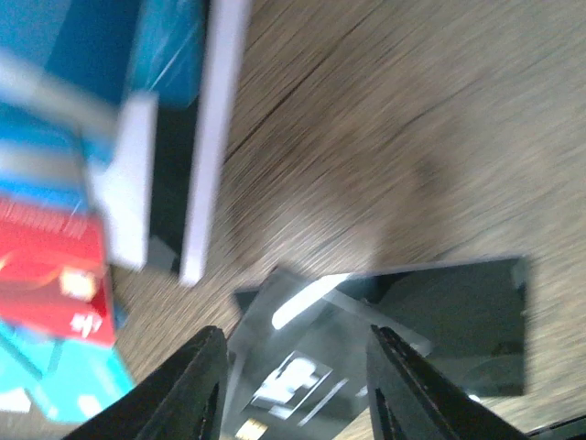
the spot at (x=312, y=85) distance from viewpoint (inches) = 3.2
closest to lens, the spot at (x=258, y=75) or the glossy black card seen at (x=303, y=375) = spot at (x=258, y=75)
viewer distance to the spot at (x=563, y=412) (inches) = 4.5
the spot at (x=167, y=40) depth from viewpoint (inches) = 3.2
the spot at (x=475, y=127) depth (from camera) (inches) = 3.1
